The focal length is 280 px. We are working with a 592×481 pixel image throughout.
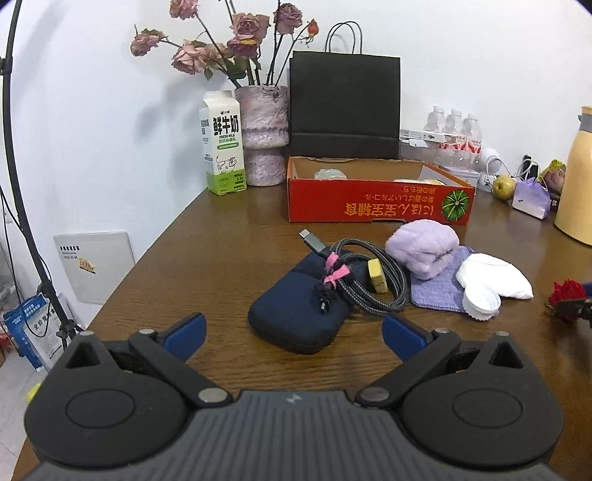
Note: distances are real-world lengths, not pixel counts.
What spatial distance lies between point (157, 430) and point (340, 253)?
24.5cm

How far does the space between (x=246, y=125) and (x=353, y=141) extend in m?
0.243

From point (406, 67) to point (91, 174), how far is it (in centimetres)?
102.3

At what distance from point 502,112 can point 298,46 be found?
66.2cm

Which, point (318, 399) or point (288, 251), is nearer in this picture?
point (318, 399)

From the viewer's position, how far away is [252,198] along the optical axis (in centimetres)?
55.7

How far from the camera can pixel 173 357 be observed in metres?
0.075

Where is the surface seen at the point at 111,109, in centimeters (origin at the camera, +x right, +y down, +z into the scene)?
(-56.2, -42.1, 63.1)

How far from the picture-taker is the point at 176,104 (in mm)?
643

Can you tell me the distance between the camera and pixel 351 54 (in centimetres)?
50.7

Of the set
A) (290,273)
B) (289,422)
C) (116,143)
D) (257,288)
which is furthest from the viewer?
(116,143)

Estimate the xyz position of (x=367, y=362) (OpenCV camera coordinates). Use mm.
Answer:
(56, 89, 194)

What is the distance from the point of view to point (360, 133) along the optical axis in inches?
22.97

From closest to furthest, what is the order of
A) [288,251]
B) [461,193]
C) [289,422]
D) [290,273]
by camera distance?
[289,422] → [290,273] → [288,251] → [461,193]

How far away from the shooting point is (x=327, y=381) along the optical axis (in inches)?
7.10

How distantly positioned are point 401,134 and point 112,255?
1007 millimetres

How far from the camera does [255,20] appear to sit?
38.7cm

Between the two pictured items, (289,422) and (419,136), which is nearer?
(289,422)

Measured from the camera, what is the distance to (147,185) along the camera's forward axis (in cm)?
74.7

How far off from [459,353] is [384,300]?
18.1 centimetres

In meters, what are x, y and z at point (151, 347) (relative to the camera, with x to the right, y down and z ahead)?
(-0.048, 0.034, 0.080)

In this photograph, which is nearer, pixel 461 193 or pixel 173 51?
pixel 461 193

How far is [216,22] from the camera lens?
0.538 m
